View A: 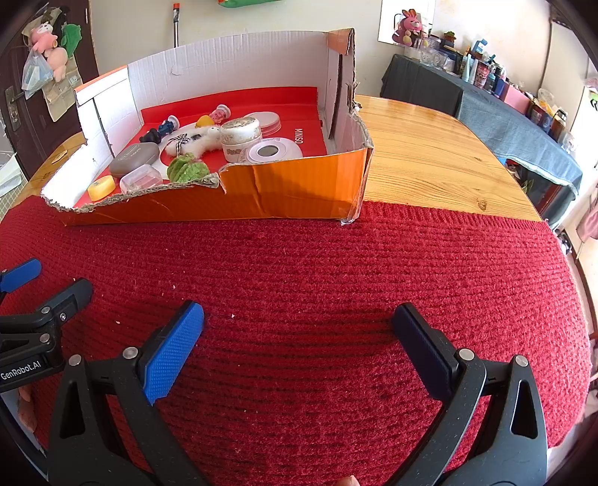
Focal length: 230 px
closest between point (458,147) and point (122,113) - point (122,113)
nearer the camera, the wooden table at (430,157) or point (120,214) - point (120,214)
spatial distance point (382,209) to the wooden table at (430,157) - 127 mm
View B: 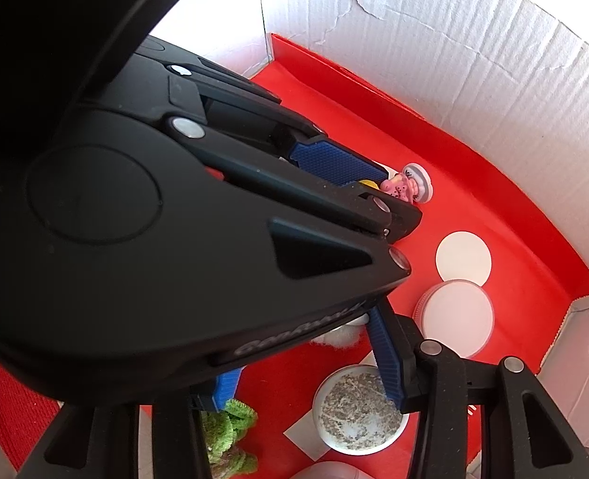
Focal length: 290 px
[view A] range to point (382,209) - 150 mm
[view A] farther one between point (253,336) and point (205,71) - point (205,71)
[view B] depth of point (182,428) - 53 mm
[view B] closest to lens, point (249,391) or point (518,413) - point (518,413)
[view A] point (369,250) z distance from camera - 130 mm
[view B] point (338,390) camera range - 90 mm
